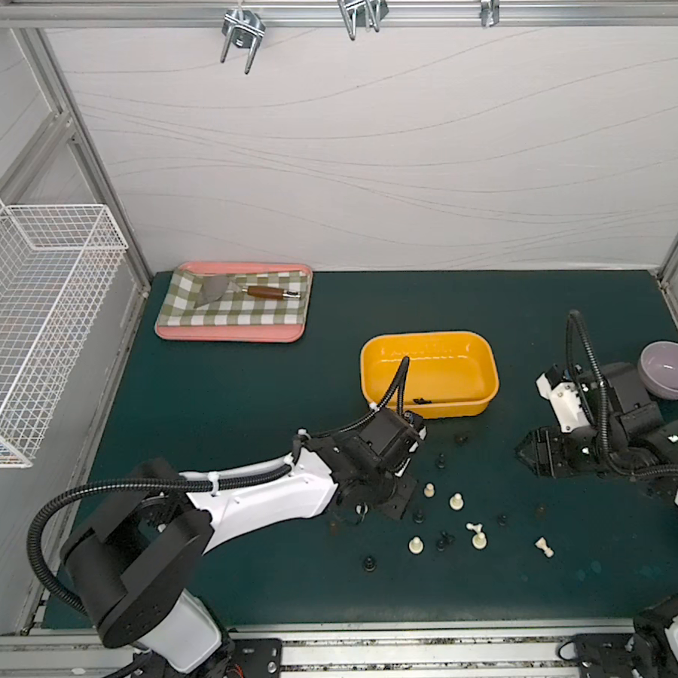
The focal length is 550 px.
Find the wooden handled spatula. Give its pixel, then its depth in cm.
(213, 286), 120.7 cm
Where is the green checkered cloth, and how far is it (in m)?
(234, 306), 1.173 m
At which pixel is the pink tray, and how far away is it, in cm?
(203, 333), 112.9 cm
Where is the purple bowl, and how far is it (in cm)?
(667, 370), 104.9 cm
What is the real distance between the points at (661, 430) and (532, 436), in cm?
18.6
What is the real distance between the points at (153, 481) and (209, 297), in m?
0.798
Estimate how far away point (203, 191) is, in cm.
106.9
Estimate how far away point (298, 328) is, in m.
1.132
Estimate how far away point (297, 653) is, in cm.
77.0
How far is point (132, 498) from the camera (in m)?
0.469
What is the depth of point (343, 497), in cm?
62.9
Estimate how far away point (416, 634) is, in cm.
78.2
